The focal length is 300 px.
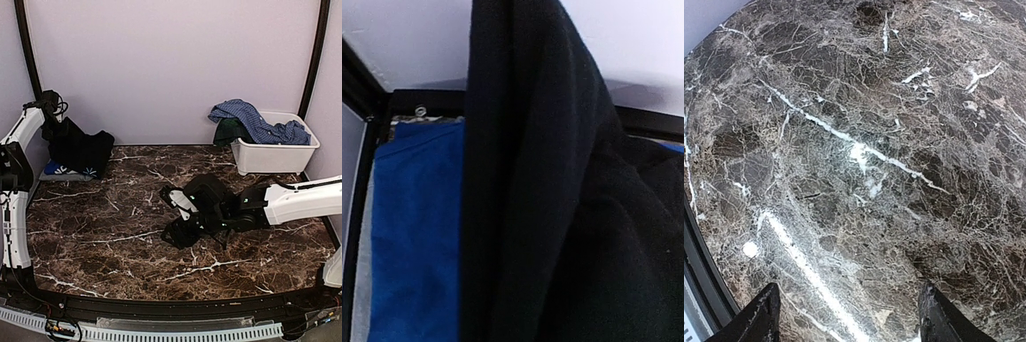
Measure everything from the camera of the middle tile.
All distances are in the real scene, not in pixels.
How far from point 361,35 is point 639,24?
207mm

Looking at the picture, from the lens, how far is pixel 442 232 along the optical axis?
202mm

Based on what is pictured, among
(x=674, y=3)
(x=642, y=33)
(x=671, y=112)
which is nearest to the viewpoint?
(x=674, y=3)

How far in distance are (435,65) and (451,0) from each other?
8.4 cm

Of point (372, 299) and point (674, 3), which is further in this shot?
point (372, 299)

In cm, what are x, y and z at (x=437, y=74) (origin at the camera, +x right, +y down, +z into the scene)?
(-6.8, -8.9, 26.5)

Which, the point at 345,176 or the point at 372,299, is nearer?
the point at 372,299

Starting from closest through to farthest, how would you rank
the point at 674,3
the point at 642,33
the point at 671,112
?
the point at 674,3
the point at 642,33
the point at 671,112

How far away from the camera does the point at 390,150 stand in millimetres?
201

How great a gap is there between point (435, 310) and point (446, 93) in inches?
7.96

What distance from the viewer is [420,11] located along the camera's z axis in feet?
0.595

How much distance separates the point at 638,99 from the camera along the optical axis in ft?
0.874

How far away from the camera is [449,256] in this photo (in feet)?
0.652

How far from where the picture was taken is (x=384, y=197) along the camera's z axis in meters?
0.203

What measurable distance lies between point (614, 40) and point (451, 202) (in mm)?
160

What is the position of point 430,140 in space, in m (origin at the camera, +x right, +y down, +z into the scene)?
(-0.055, -0.021, 0.199)

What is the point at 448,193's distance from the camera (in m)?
0.199

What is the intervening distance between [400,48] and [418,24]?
0.040 metres

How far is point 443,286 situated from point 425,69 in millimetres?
186

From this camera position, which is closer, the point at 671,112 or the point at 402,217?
the point at 402,217

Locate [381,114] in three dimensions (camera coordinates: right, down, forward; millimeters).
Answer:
(-142, -63, 306)

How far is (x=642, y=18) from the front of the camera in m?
0.166

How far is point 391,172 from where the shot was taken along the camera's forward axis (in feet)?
0.659
